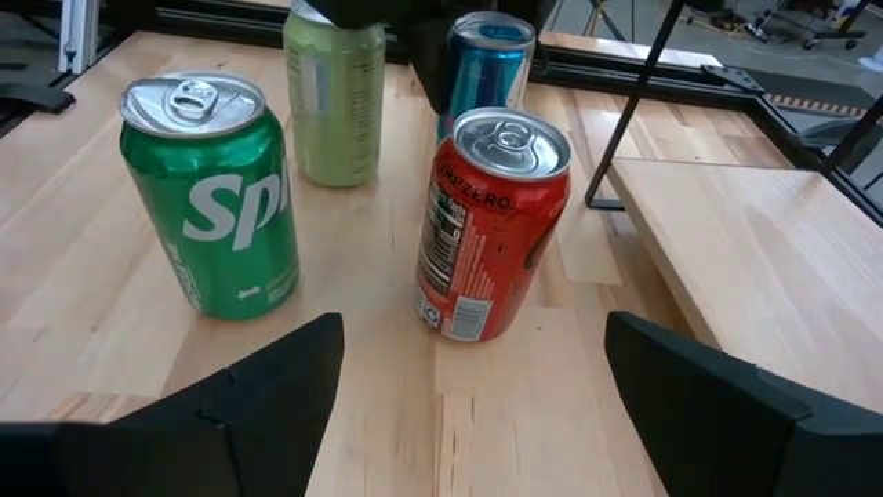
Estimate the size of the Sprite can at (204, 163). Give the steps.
Real span ≈ 12.7 cm
Endpoints: (193, 72), (223, 318)
Apparent span = √((223 - 193)² + (318 - 72)²) = 248 px
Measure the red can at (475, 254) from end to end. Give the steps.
Real span ≈ 12.5 cm
Endpoints: (448, 336), (522, 114)
Apparent span = √((522 - 448)² + (336 - 114)²) = 234 px
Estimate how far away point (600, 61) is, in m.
0.556
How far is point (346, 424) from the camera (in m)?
0.224
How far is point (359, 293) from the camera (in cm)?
28.1
